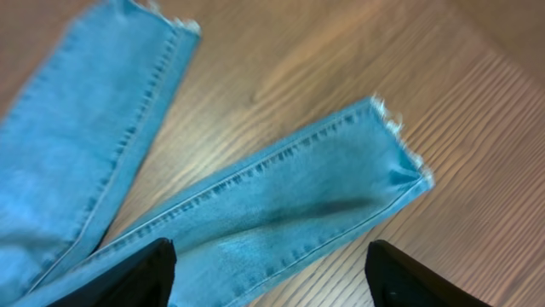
With respect to the gripper tips, the lateral displacement of the jeans located at column 283, row 207 is 14 mm to the right.
Along where the gripper points, the separation between its tips and the jeans located at column 283, row 207 is 192 mm.
